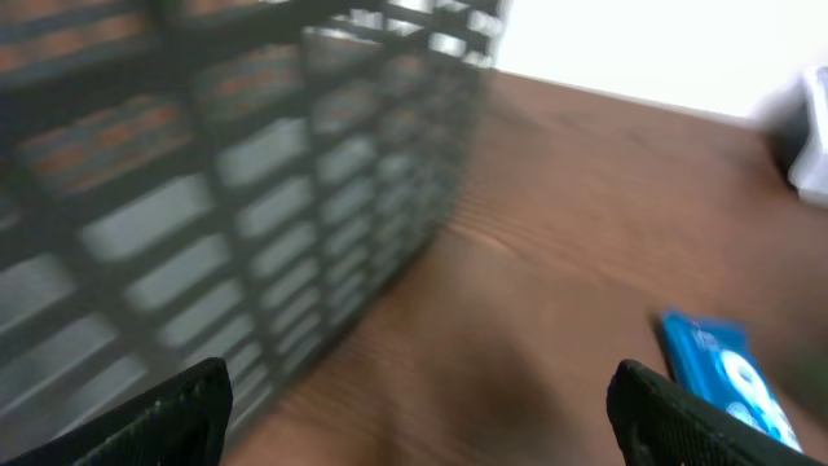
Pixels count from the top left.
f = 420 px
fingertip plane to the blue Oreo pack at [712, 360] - 12.7 centimeters
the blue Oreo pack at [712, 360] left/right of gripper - right
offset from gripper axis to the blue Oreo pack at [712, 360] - 18.4 centimeters right and 11.2 centimeters down
